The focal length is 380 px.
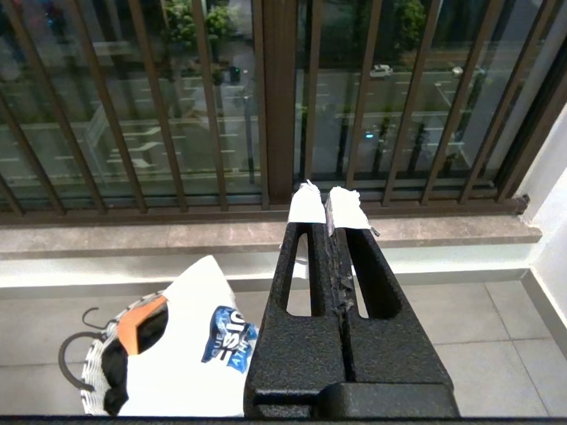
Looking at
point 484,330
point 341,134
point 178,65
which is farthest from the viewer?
point 484,330

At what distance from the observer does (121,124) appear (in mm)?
1001

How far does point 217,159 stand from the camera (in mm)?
1085

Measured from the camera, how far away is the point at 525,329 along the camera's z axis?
1208 mm

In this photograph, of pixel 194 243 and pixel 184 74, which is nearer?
pixel 184 74

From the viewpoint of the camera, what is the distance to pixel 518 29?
2.786 feet

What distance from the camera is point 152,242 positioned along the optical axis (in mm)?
1162

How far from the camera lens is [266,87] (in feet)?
3.00

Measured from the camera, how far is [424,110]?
0.99m

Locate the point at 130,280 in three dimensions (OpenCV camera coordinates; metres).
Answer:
(-0.513, 0.228, 1.295)

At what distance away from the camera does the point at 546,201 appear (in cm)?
107.4

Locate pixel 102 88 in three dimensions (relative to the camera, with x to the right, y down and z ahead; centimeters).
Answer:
(-42.9, -29.4, 91.3)

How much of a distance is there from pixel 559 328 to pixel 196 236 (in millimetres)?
1163

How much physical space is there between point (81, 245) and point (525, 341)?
4.605ft

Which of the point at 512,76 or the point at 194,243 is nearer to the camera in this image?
the point at 512,76

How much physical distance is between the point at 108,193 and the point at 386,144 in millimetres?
840

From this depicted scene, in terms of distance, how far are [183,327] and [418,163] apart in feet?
2.59
